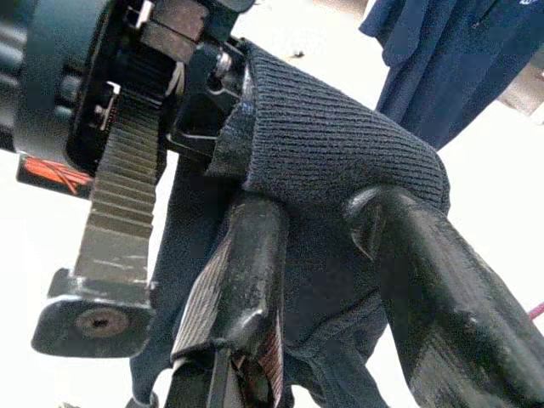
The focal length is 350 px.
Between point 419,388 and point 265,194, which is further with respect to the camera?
point 265,194

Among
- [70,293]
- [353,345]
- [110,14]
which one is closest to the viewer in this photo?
[70,293]

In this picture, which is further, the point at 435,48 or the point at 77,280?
the point at 435,48

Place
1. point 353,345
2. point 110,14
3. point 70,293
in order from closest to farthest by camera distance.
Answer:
point 70,293
point 110,14
point 353,345

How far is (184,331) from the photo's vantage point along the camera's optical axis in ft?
0.200

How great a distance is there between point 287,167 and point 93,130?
49mm

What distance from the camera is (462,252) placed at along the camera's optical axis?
0.206ft

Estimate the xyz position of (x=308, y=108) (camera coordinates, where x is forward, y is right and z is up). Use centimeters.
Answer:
(8.1, 0.8, 2.2)

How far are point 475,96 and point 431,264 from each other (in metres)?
0.758

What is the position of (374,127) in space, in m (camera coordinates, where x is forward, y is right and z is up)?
(0.088, 0.025, 0.019)

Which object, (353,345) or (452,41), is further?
(452,41)

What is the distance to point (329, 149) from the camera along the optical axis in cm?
8.3

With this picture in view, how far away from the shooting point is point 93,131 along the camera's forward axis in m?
0.085

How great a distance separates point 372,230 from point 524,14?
693 millimetres

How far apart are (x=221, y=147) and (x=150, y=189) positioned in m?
0.022

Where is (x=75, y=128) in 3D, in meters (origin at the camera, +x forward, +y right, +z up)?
(0.081, -0.048, 0.017)

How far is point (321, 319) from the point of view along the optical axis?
0.425 ft

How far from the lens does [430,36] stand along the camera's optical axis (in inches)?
24.31

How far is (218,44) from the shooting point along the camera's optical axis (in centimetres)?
8.4

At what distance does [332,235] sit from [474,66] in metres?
0.687

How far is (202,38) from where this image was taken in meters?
0.089

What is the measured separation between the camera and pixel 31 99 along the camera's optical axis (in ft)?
0.239
